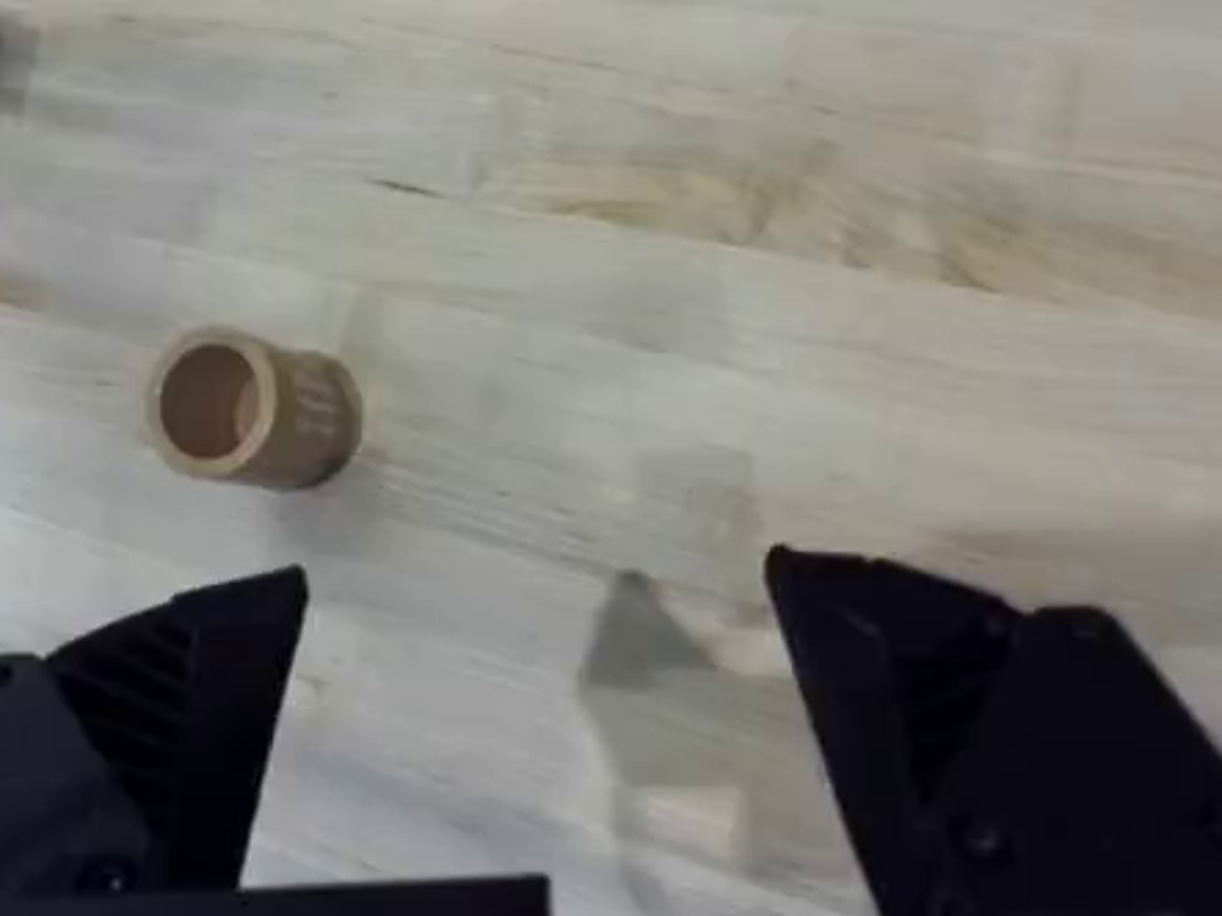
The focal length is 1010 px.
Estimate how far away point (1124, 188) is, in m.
0.35
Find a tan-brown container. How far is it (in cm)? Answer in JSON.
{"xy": [274, 384], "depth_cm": 37.1}
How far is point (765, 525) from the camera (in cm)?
37.2
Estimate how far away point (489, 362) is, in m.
0.41
